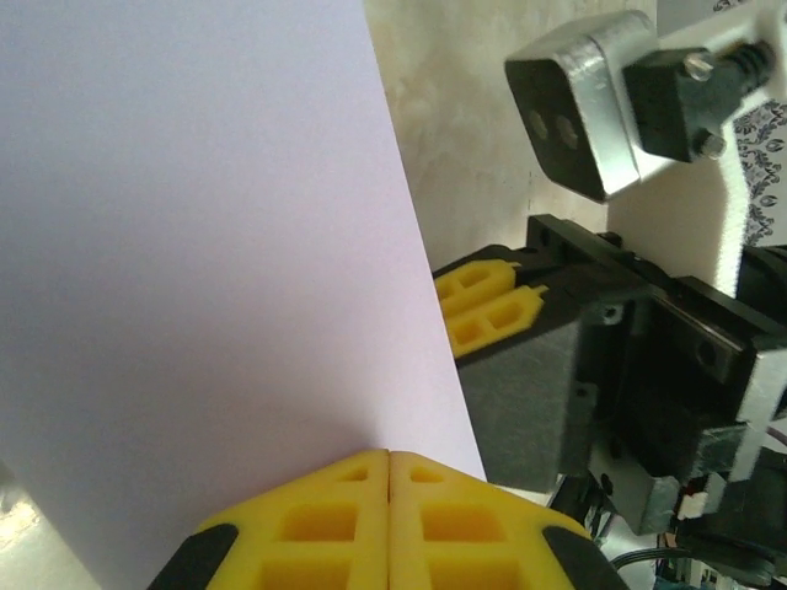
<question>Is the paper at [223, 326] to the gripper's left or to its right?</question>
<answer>left</answer>
